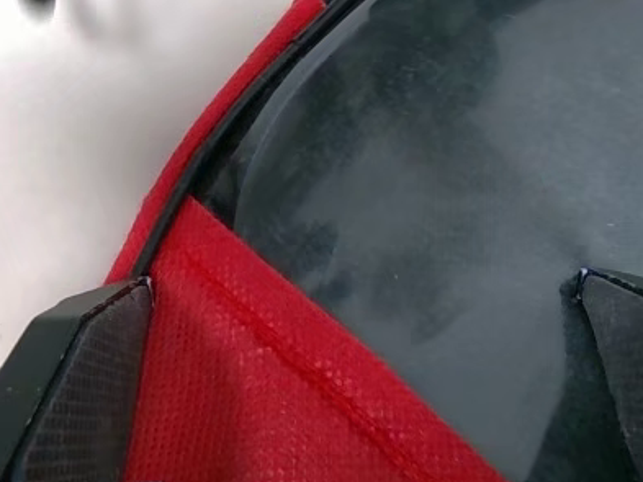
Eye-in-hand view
Based on this photo, what's the distance between the point at (x=532, y=120) and the point at (x=195, y=381) in mm?
Answer: 75mm
Which of the point at (x=195, y=381) and the point at (x=532, y=120) is the camera farther from?
Answer: The point at (x=532, y=120)
Estimate the camera's range to the point at (x=516, y=388). Give it in mm.
Answer: 100mm
